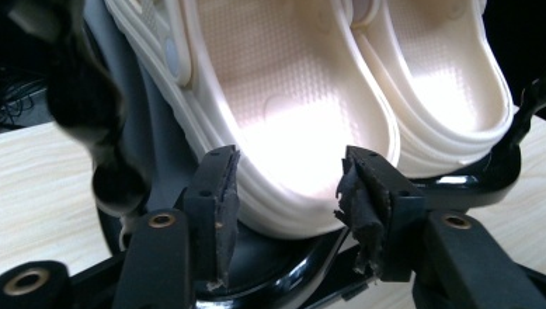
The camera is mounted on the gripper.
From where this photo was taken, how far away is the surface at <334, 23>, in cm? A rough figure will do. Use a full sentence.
The surface at <334, 23> lies at roughly 15 cm from the camera.
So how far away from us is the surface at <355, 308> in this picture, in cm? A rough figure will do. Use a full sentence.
In camera coordinates, the surface at <355, 308> has a depth of 24 cm.
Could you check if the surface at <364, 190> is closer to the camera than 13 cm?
Yes
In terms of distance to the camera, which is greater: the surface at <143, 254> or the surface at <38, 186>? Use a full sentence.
Of the surface at <143, 254> and the surface at <38, 186>, the one with the larger depth is the surface at <38, 186>.
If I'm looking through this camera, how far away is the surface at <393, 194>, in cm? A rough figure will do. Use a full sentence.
From where the picture was taken, the surface at <393, 194> is about 8 cm away.
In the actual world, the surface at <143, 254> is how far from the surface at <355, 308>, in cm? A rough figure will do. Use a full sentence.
A straight line from the surface at <143, 254> to the surface at <355, 308> would be 22 cm long.
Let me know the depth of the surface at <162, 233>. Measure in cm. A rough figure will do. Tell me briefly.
The surface at <162, 233> is at a depth of 7 cm.
